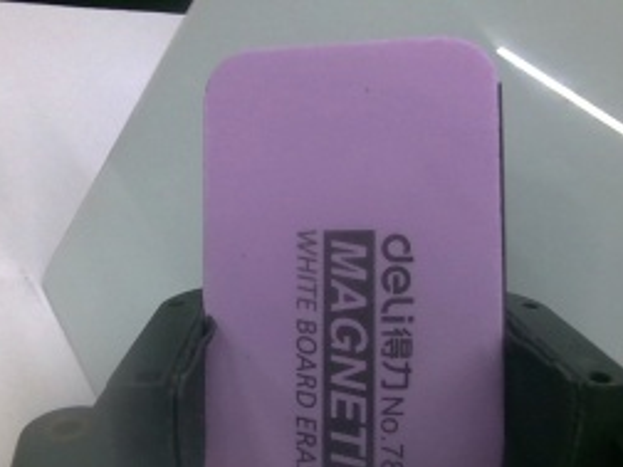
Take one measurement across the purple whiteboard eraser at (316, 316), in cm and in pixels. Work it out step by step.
Real size ≈ 4.3 cm
Endpoints: (213, 316), (500, 316)
Size in pixels = 500 − 213 = 287 px
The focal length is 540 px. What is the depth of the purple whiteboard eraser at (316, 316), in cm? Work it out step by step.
Distance from the camera = focal length × real size ÷ size in pixels = 540 × 4.3 ÷ 287 = 8.1 cm
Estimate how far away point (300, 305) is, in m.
0.082
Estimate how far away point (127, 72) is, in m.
0.400
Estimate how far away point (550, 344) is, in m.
0.076
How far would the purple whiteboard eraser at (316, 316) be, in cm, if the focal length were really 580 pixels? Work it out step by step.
Distance from the camera = focal length × real size ÷ size in pixels = 580 × 4.3 ÷ 287 = 8.7 cm
